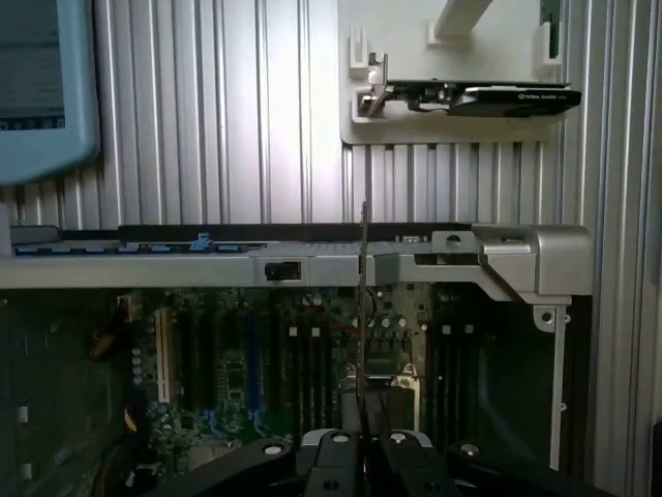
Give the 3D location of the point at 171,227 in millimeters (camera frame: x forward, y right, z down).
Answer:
(378, -148, -24)

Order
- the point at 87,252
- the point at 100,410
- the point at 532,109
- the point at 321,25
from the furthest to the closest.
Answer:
the point at 321,25 > the point at 100,410 > the point at 532,109 > the point at 87,252

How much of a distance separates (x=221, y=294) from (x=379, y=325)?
149mm

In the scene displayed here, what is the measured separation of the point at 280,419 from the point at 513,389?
8.29 inches

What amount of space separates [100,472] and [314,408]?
18.0 centimetres

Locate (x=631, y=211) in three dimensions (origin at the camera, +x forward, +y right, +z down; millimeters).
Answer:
(381, 285, -39)

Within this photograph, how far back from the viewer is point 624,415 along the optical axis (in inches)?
15.68

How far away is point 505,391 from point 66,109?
1.427 ft

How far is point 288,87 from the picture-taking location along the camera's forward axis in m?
0.379

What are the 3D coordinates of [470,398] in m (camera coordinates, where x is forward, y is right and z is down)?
(0.380, 0.131, 0.136)

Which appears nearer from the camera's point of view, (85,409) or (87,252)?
(87,252)

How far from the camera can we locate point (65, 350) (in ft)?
0.985

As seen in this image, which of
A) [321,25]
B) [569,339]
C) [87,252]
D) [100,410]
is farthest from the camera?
[321,25]

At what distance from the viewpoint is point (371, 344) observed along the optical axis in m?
0.375

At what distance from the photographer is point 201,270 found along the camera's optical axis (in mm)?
222

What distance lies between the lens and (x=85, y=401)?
12.78 inches

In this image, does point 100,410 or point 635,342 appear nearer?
point 100,410

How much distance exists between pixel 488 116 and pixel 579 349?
21.1 centimetres

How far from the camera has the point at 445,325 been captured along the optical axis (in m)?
0.360

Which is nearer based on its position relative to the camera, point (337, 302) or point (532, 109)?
point (532, 109)

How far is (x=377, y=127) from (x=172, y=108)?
19.3 cm

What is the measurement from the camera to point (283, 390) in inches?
15.13

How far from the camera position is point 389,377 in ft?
1.244
